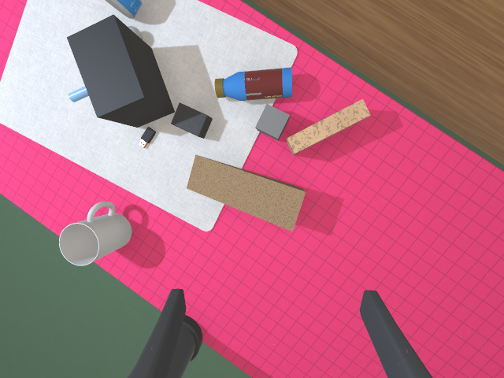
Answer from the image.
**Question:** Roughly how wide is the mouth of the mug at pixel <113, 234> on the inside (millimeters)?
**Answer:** 68 millimeters

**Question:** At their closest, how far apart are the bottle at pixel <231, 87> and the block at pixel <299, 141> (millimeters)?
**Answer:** 58 millimeters

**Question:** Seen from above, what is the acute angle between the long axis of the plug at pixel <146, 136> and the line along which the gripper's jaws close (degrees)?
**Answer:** 54°

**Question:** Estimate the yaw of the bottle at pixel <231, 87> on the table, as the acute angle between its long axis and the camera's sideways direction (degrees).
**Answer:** 2°

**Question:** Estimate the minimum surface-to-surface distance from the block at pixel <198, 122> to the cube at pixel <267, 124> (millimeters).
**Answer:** 83 millimeters

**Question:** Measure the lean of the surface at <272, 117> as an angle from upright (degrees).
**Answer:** 90°

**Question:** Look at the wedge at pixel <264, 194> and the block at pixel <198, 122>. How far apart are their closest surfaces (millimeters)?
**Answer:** 32 millimeters

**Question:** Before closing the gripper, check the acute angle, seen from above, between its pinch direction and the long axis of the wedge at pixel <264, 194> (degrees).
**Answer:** 17°

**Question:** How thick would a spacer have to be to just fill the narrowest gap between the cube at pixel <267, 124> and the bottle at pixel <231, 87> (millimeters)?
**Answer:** 12 millimeters

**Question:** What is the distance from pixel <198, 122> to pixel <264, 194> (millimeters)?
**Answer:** 164 millimeters

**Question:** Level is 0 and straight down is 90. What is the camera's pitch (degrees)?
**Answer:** 81°

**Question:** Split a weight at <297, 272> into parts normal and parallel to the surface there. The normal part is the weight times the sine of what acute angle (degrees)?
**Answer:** 90°

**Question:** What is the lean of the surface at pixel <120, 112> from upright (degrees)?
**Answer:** 1°

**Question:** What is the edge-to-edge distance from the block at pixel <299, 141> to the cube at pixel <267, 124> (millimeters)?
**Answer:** 13 millimeters

